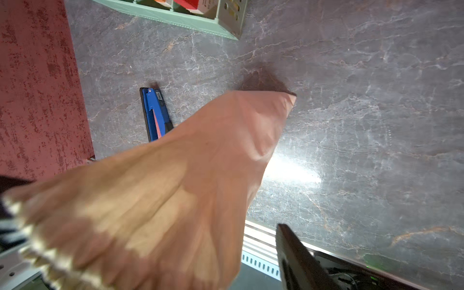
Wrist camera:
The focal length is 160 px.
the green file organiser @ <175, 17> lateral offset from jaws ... 9cm to the left
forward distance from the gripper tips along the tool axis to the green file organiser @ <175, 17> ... 26cm
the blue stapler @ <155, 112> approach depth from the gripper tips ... 32cm
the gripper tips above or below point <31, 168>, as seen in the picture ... below
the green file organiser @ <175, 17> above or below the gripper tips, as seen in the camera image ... above
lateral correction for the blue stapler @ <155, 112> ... left
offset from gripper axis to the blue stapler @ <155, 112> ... 18cm to the left and 3cm down
